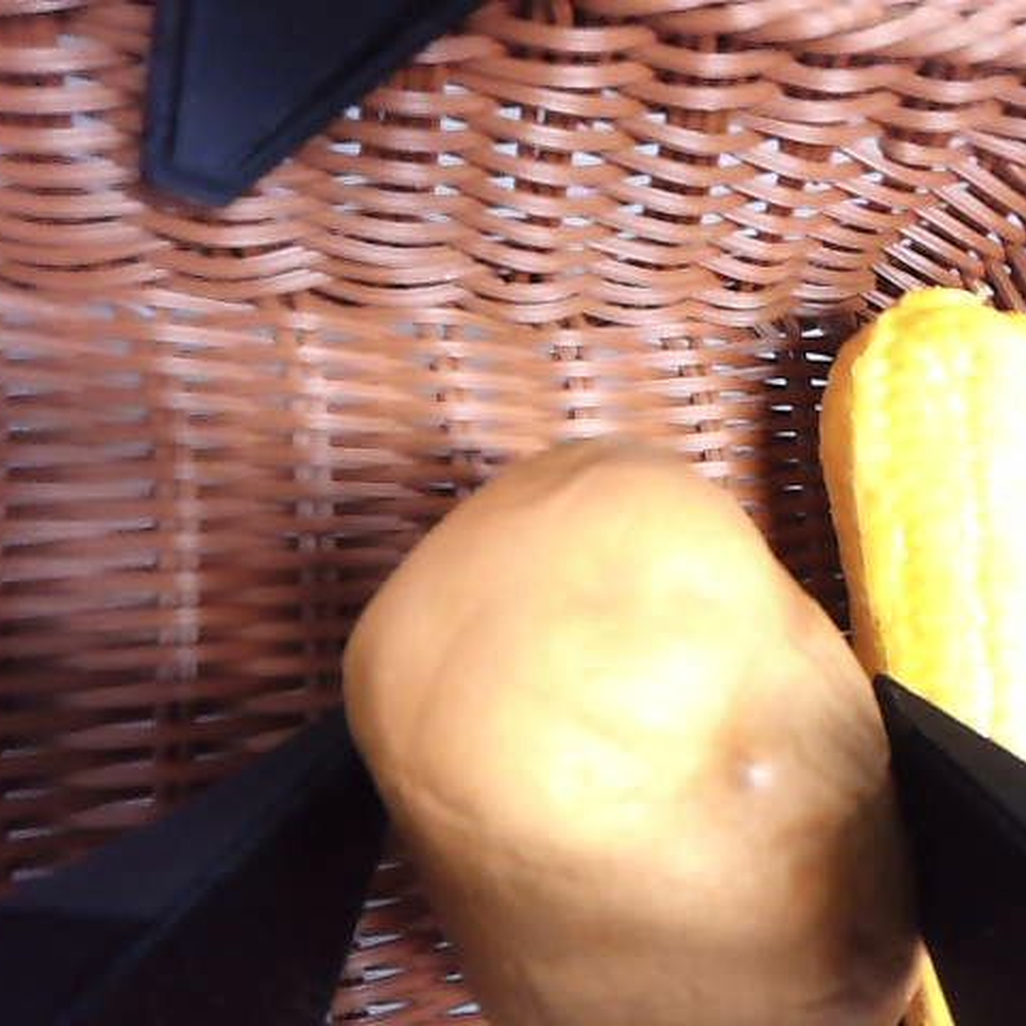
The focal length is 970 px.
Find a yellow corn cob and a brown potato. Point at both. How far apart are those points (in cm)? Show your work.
Yellow corn cob: pixel (982, 537), depth ≈ 17.0 cm
Brown potato: pixel (629, 749), depth ≈ 8.9 cm
Difference in the image plane ≈ 6.4 cm
Depth difference = 17.0 - 8.9 = 8.1 cm
Straight-line distance = √(difference in the image plane² + depth difference²) = √(6.4² + 8.1²) = 10.3 cm
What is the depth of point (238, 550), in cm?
15.7
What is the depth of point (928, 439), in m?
0.173
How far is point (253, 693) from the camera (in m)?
0.154
